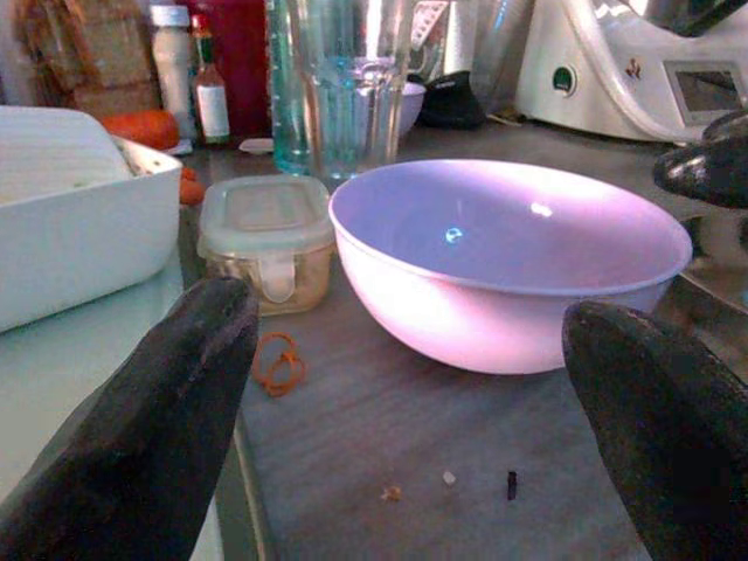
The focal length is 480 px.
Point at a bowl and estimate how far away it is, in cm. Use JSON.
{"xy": [469, 256], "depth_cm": 25.3}
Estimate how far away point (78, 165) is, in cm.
25.1
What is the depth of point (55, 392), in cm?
18.5
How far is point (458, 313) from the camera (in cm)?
16.2
